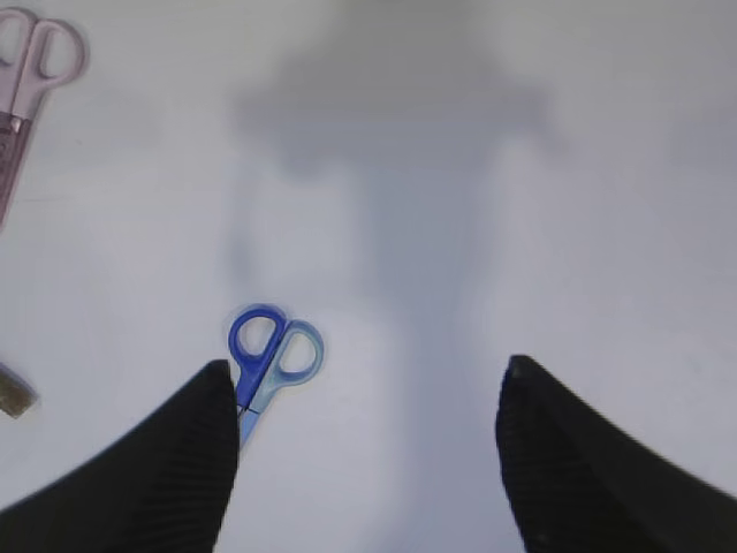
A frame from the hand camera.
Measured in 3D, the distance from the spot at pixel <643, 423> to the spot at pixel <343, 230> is 0.202 meters.
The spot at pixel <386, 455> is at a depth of 0.324 meters.
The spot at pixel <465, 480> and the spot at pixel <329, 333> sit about 0.115 meters from each other.
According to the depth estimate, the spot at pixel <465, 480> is 0.326 meters from the camera.
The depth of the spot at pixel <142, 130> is 0.309 meters.
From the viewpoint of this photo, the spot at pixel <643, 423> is 0.324 meters away.
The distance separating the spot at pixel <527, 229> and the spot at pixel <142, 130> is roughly 0.218 meters.
